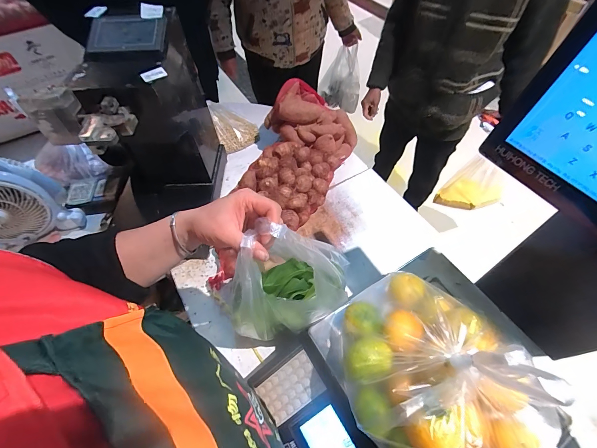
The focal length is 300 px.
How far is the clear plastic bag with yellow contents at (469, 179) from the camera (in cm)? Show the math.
Endpoints: (436, 204), (483, 156)
Physical span ≈ 27.1 cm
Span in the image = √((483 − 436)² + (204 − 156)²) = 67 px
Distance from the camera = focal length × physical span / span in the image = 300 × 27.1 / 67 = 121.3 cm
